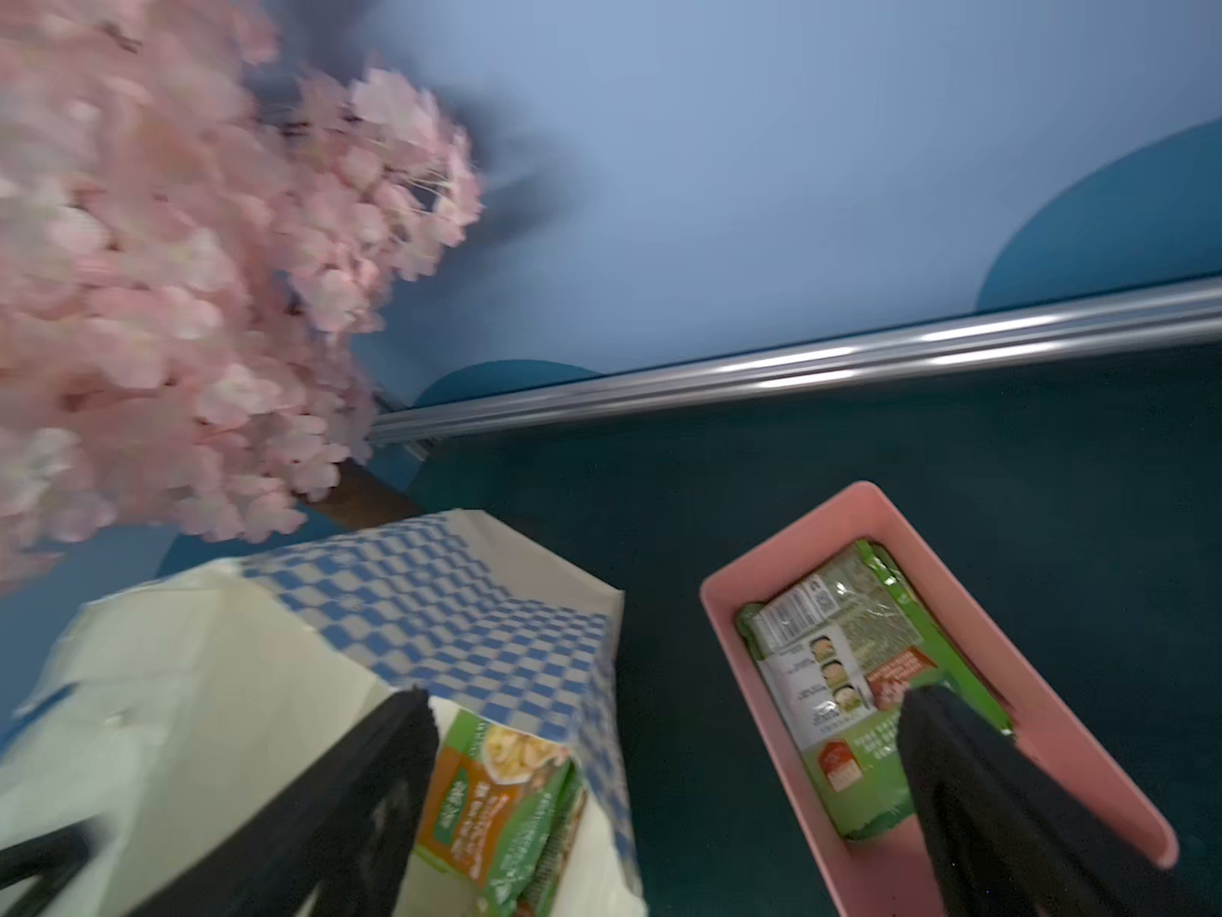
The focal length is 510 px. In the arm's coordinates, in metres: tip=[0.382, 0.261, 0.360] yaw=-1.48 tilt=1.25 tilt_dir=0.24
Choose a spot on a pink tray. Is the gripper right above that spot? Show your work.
Pink tray: at (877, 873)
Where the gripper would land: (892, 897)
Offset right in the picture ≈ -0.004 m
Offset up in the picture ≈ 0.010 m
Picture right, in the arm's axes = (cos(yaw), sin(yaw)) = (cos(-1.48), sin(-1.48)) = (0.091, -0.996)
Picture up, in the arm's axes = (-sin(yaw), cos(yaw)) = (0.996, 0.091)
Move = offset right × picture right + offset up × picture up = -0.004 × (0.091, -0.996) + 0.010 × (0.996, 0.091) = (0.010, 0.005) m
Goal = tip + move = (0.382, 0.261) + (0.010, 0.005) = (0.392, 0.266) m
Distance to move = √(0.010² + 0.005²) = 0.011 m
Lined up (within 0.02 m)? 0.011 < 0.02, so yes
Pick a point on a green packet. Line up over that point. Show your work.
Green packet: at (847, 641)
Where the gripper would land: (892, 897)
Offset right in the picture ≈ 0.011 m, after correcting for the viewing angle (in raw pixels, the point is left of the landing spot)
Offset up in the picture ≈ 0.145 m
Picture right, in the arm's axes = (cos(yaw), sin(yaw)) = (cos(-1.48), sin(-1.48)) = (0.091, -0.996)
Picture up, in the arm's axes = (-sin(yaw), cos(yaw)) = (0.996, 0.091)
Move = offset right × picture right + offset up × picture up = 0.011 × (0.091, -0.996) + 0.145 × (0.996, 0.091) = (0.145, 0.002) m
Goal = tip + move = (0.382, 0.261) + (0.145, 0.002) = (0.527, 0.263) m
Distance to move = √(0.145² + 0.002²) = 0.145 m
Already lined up (within 0.02 m)? 0.145 ≥ 0.02, so no
